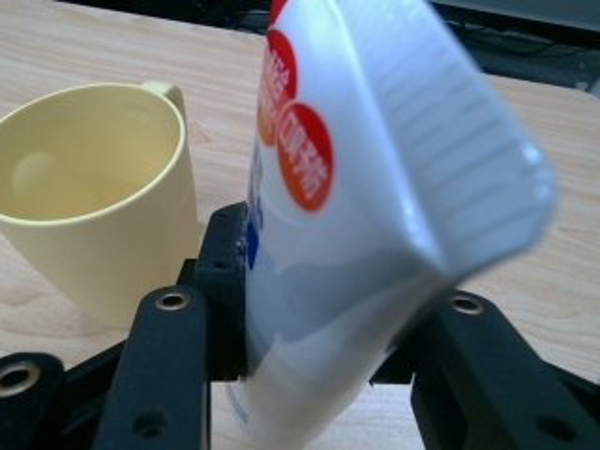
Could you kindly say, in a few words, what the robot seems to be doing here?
Gripping and holding a white tube
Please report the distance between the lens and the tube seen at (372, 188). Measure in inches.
The tube seen at (372, 188) sits about 2.0 in away.
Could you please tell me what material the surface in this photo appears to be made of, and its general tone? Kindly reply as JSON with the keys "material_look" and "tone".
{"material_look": "wood grain", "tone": "light"}
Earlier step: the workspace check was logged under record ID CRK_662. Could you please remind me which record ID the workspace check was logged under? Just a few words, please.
CRK_662
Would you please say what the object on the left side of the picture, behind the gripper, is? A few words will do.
A pale yellow mug
